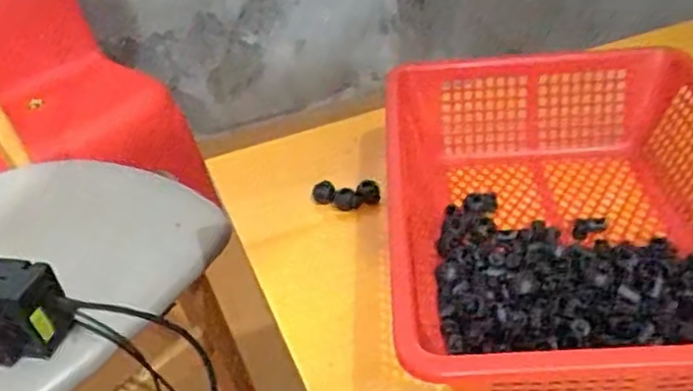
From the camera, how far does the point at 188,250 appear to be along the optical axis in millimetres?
668

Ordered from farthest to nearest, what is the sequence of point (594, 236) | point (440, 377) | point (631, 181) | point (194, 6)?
1. point (194, 6)
2. point (631, 181)
3. point (594, 236)
4. point (440, 377)

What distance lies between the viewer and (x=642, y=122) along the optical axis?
1.622ft

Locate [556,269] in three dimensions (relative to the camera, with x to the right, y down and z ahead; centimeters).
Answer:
(12.2, 4.3, 38.1)

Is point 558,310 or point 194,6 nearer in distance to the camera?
point 558,310

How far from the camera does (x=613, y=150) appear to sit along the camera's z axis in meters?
0.505

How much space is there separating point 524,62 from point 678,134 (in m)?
0.121

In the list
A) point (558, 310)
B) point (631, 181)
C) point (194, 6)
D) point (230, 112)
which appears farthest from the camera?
point (230, 112)

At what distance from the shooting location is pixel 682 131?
0.464 metres

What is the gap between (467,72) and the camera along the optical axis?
502 mm

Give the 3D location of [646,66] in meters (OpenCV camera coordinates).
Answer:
(0.222, -0.096, 0.486)

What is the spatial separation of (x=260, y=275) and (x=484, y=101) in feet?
0.718

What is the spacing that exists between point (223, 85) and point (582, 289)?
4.214 ft

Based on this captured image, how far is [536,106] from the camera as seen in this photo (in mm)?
509

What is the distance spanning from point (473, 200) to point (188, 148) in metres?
0.852

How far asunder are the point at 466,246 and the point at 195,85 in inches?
48.40

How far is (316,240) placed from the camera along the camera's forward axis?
1.560 feet

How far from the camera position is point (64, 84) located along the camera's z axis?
1.179m

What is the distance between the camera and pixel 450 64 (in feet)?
1.661

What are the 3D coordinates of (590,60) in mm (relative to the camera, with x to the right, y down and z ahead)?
(185, -102, 497)

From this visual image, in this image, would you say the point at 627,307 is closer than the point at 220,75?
Yes

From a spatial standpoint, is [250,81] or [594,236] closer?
[594,236]

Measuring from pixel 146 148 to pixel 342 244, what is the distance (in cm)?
84.0
